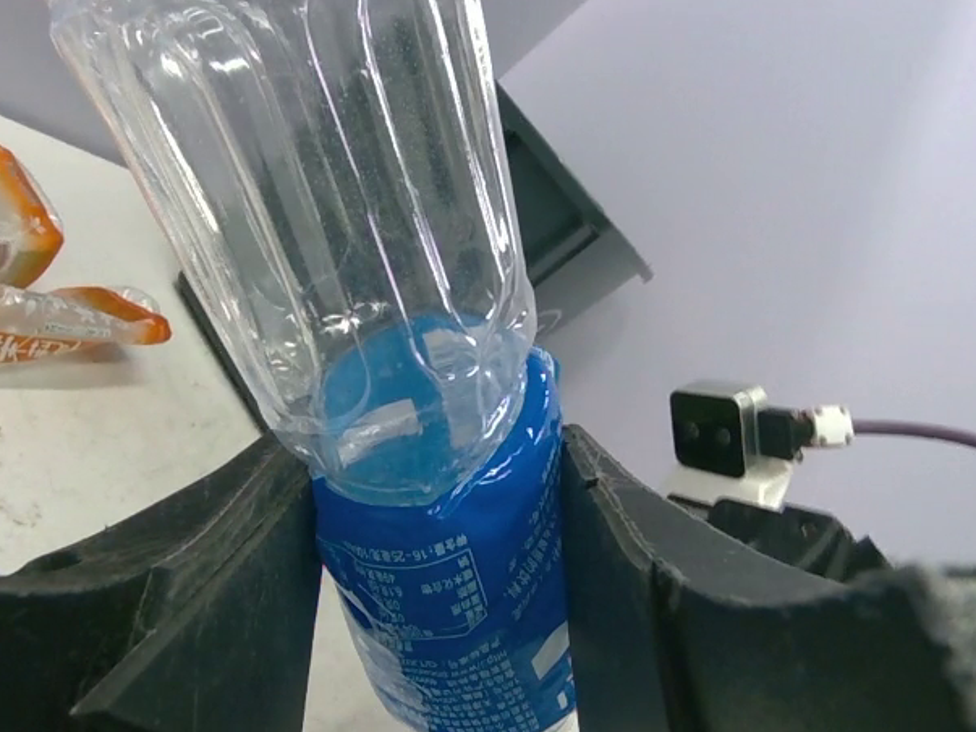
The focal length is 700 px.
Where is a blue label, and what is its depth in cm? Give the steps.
Pixel: (449, 588)
Endpoints: (321, 552), (560, 540)
Size in pixels = √((560 − 321)² + (552 − 540)²) = 239 px
Actual size ≈ 4.1 cm
Depth = focal length × actual size / size in pixels = 700 × 4.1 / 239 = 12.0 cm
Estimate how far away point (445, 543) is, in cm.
10.8
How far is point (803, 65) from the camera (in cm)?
77.4
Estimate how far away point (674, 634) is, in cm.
6.1
